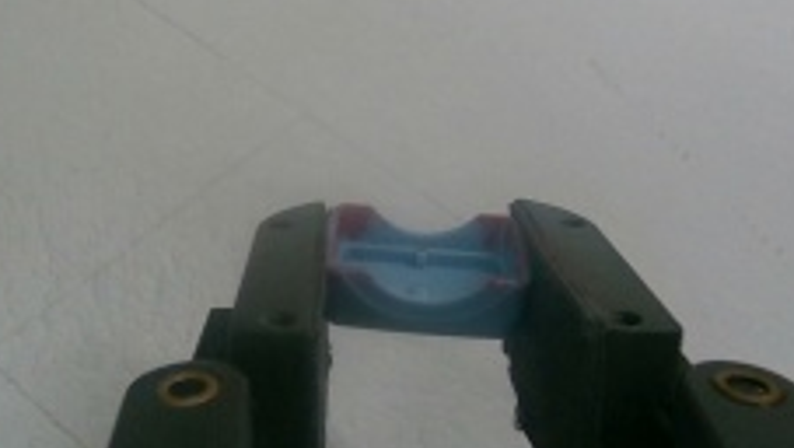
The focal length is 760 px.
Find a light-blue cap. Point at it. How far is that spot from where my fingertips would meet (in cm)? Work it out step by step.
Where the fingertips would meet: pixel (411, 281), depth: about 11.2 cm
Light-blue cap: pixel (424, 278), depth: about 8.3 cm
Ahead = object depth - fingertip depth = 8.3 - 11.2 = -2.9 cm
Right of the fingertips: about -0.1 cm
Down from the fingertips: about -0.2 cm
Distance = sqrt(ahead^2 + right^2 + down^2) = sqrt((-2.9)^2 + (-0.1)^2 + (-0.2)^2) = 2.9 cm
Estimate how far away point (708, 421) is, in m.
0.06
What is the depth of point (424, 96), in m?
0.20
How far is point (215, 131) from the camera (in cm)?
17.7
